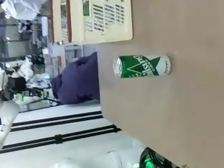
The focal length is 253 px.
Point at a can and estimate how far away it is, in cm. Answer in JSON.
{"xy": [141, 66], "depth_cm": 56.7}
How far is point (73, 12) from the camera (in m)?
0.69
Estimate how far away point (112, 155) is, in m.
1.04
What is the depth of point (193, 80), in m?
0.53
